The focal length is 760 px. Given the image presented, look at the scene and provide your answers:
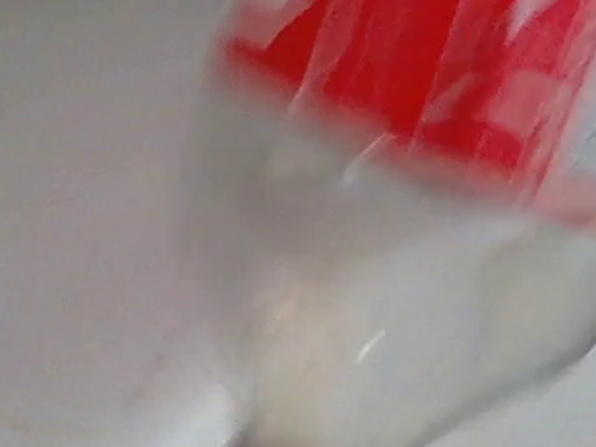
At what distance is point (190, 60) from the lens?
37.1 centimetres

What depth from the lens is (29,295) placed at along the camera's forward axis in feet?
0.918

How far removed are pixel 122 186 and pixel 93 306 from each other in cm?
5.7

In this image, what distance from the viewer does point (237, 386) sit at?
29.5 cm

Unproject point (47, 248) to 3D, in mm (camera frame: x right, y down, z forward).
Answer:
(-97, 10, 292)

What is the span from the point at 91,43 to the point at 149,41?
28mm

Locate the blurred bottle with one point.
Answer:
(440, 223)

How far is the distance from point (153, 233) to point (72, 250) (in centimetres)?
3.5

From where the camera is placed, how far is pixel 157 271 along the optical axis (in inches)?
12.08

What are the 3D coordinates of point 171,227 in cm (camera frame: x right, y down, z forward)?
(-5.3, 0.2, 32.0)

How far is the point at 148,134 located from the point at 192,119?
25mm

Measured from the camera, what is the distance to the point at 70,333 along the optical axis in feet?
0.914

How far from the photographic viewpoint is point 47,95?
12.89 inches

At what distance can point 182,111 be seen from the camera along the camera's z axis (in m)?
0.354

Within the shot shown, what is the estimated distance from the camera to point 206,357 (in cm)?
29.7
